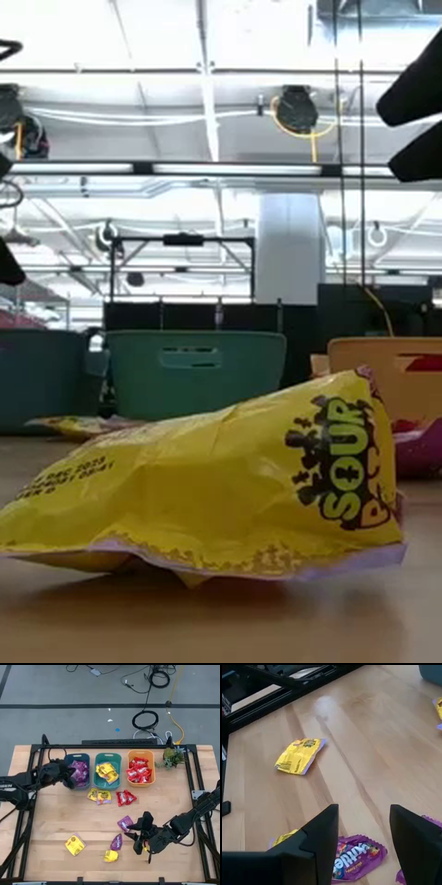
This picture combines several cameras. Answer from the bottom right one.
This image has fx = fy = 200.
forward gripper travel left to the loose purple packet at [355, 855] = 7.1 centimetres
